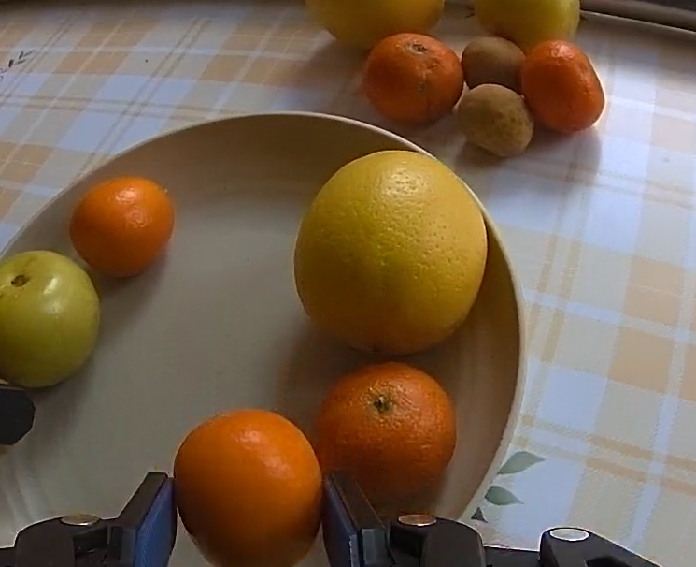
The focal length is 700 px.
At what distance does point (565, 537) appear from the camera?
0.090 meters

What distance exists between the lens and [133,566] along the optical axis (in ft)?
0.295

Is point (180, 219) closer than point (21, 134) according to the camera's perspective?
Yes

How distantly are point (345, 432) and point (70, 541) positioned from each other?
10.1 cm

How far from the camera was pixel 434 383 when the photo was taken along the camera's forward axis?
186mm

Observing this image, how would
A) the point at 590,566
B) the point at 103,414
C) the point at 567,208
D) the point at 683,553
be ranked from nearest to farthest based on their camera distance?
1. the point at 590,566
2. the point at 683,553
3. the point at 103,414
4. the point at 567,208

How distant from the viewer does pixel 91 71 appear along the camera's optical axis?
14.09 inches

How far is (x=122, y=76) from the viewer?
347 mm

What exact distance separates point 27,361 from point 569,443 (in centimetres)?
17.4

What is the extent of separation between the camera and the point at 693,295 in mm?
216

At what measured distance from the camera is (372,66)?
0.885 ft

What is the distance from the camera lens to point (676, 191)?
0.241 meters

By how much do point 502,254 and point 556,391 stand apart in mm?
45

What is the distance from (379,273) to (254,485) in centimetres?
7.6

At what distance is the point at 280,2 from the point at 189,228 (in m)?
0.162

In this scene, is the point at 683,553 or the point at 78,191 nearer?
the point at 683,553

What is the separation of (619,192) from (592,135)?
3.1cm

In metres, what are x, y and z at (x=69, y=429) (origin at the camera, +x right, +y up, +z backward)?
(-0.096, -0.050, -0.225)

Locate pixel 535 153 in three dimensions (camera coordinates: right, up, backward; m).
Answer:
(0.074, 0.050, -0.263)

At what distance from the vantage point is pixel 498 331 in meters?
0.198

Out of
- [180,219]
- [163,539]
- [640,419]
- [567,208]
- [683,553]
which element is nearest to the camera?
[163,539]

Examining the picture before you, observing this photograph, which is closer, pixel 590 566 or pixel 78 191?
pixel 590 566

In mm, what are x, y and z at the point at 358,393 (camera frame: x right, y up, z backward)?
(3, -29, -182)
